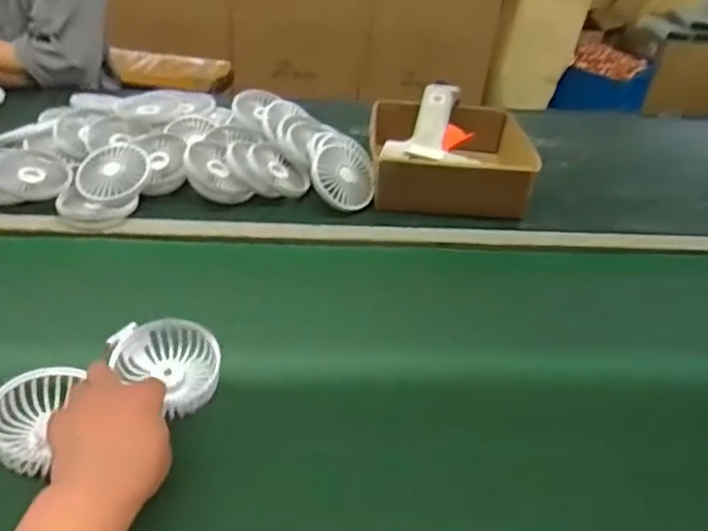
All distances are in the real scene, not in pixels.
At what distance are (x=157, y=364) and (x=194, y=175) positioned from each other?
298mm

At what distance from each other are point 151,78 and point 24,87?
62.8cm

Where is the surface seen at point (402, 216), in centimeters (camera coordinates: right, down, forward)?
(6.1, -6.1, 81.0)

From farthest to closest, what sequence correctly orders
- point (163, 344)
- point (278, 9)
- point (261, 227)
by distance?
1. point (278, 9)
2. point (261, 227)
3. point (163, 344)

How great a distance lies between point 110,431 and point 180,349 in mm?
154

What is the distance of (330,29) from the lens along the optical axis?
2.770 metres

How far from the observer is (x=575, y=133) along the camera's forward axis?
1034mm

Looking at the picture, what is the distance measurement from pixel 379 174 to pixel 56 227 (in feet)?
1.244

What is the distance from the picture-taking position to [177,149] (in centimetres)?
81.2

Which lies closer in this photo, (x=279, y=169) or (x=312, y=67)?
(x=279, y=169)

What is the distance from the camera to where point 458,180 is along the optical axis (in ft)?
2.578

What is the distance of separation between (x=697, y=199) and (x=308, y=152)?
0.546 m

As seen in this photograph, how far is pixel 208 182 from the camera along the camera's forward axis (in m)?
0.790

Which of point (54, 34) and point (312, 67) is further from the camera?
point (312, 67)

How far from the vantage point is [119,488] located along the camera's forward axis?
0.382m

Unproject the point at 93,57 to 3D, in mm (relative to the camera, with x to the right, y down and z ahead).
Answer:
(-442, -353, 1096)

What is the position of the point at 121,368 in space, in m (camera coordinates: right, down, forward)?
(-0.198, 0.088, 0.550)

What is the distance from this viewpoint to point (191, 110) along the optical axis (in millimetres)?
882

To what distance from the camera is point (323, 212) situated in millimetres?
811

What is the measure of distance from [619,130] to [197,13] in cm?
209.7

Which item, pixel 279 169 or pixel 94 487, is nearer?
pixel 94 487

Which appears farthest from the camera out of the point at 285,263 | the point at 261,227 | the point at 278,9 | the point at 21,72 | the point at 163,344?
the point at 278,9

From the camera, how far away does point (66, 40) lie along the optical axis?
3.462 feet
